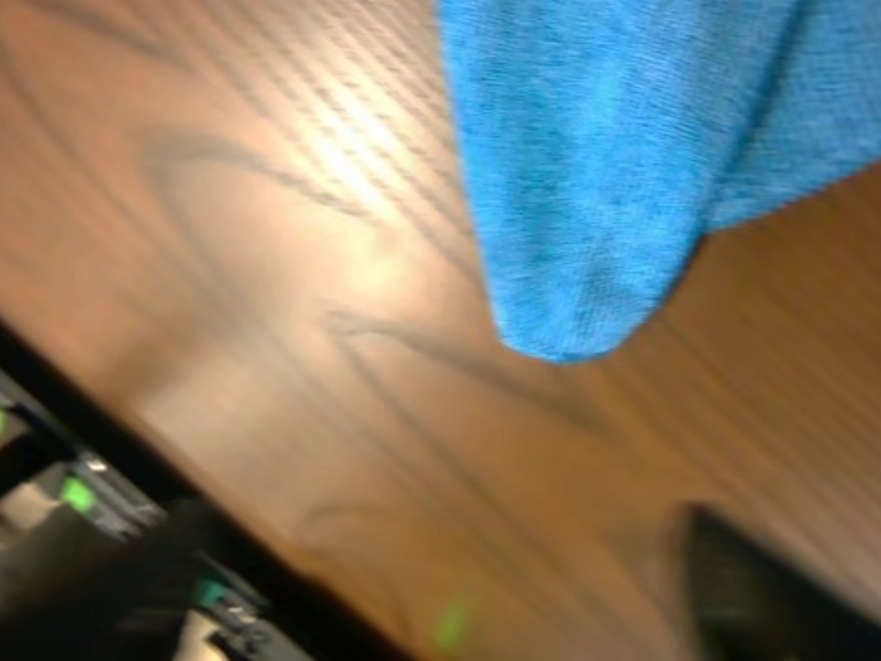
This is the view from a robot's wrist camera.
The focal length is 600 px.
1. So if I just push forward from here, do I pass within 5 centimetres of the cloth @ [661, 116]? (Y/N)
N
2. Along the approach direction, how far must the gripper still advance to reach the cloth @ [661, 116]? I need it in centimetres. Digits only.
8.4
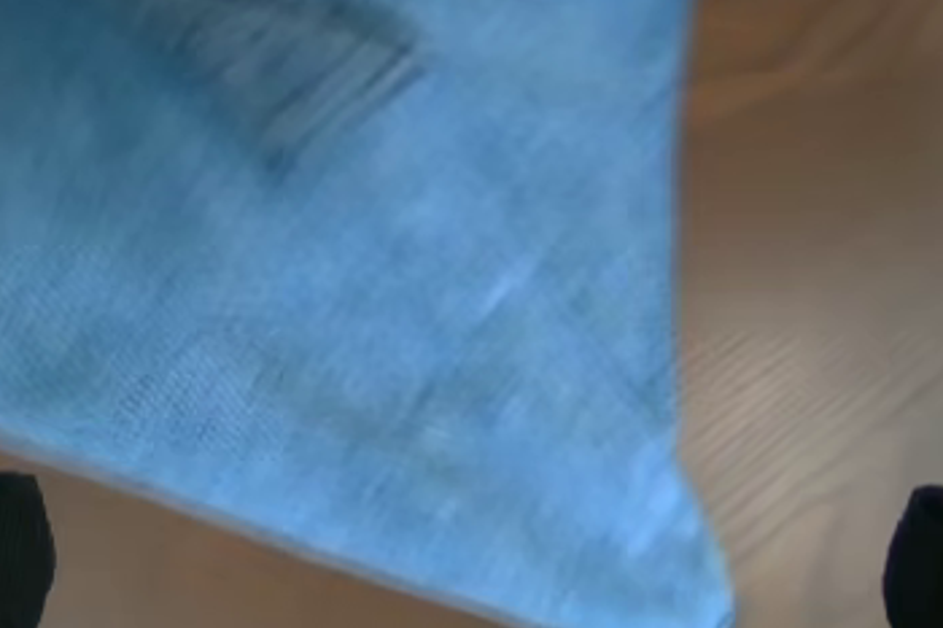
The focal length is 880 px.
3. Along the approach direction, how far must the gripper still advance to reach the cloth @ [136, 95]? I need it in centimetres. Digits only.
12.0
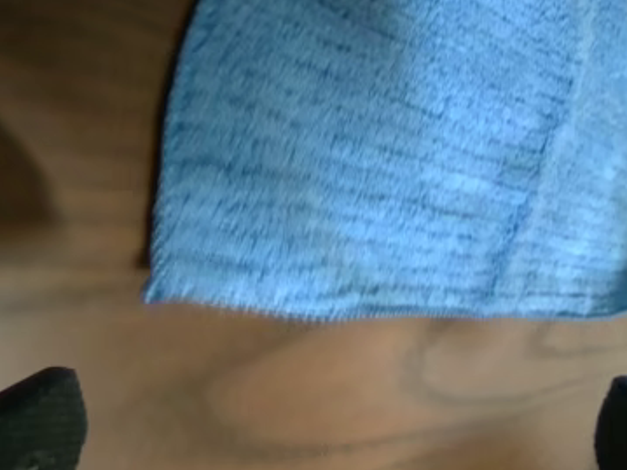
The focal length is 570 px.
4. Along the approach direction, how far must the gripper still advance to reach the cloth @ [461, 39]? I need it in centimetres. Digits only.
10.7
